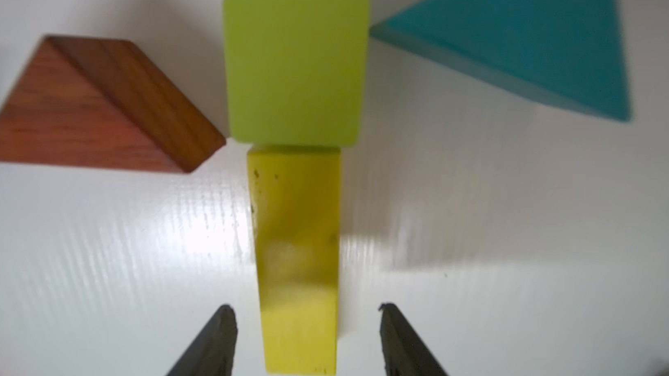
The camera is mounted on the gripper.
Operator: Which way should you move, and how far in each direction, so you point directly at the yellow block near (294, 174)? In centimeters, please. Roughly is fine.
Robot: left by 0 centimeters / up by 5 centimeters
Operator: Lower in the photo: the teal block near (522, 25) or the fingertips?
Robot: the fingertips
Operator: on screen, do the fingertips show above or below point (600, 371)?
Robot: above
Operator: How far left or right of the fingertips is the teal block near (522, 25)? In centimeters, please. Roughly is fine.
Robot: right by 5 centimeters
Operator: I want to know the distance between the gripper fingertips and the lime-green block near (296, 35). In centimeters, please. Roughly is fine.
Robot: approx. 8 centimeters
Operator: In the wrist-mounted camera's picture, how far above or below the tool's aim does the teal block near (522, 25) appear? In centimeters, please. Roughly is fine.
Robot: up by 9 centimeters
